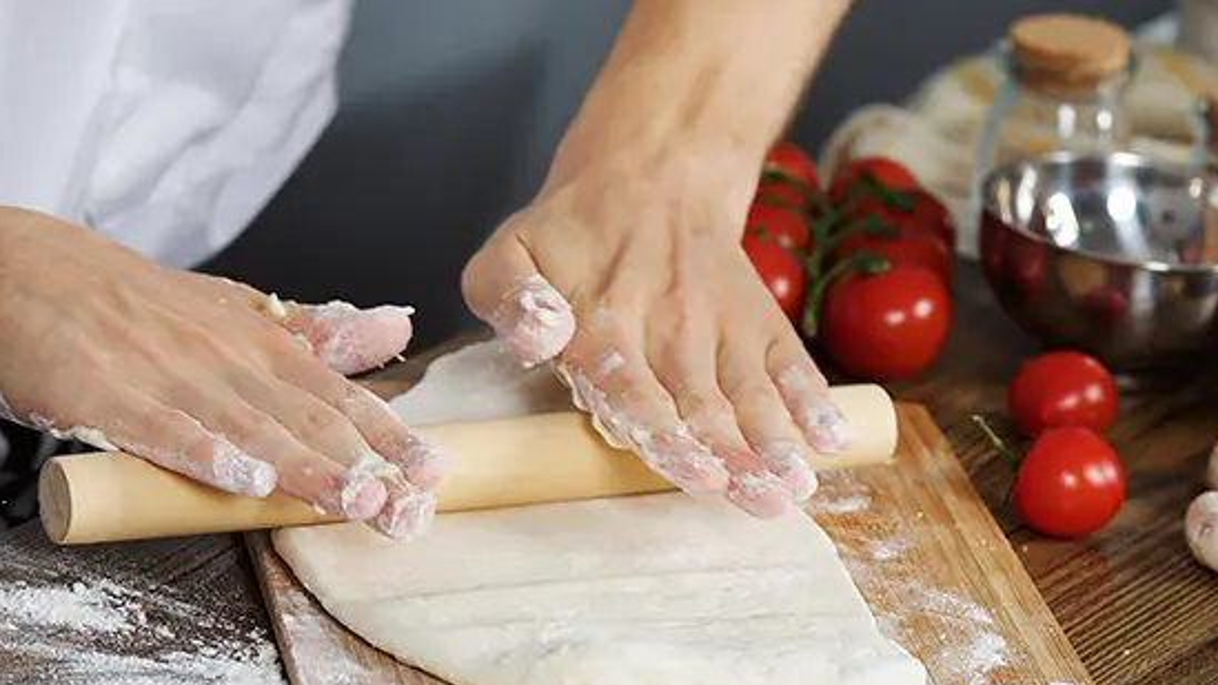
Distance of the stainless steel bowl near (1132, 256) from the lens? Use a full sentence.
Answer:
In this image, the depth of the stainless steel bowl near (1132, 256) is roughly 152 centimeters.
Tell me the distance from the viewpoint to the pizza dough near (609, 595). Use a full sentence.
Answer:
The distance between the lens and the pizza dough near (609, 595) is 122 centimeters.
Say the depth of the wooden rolling pin near (467, 486). Use a full sentence.
Answer:
Seen from the camera, the wooden rolling pin near (467, 486) lies at a depth of 126 centimeters.
